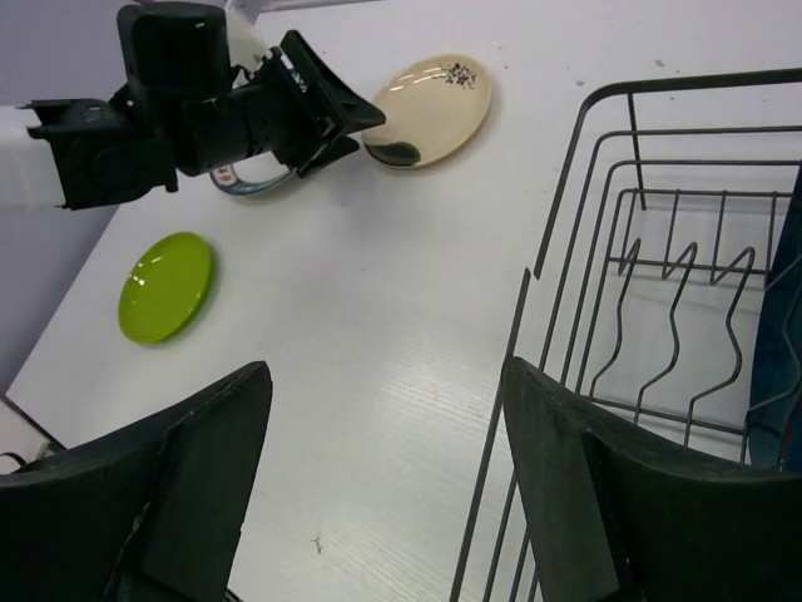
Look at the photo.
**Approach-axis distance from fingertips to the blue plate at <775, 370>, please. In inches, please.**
Approximately 3 in.

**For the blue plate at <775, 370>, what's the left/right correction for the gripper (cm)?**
22 cm right or so.

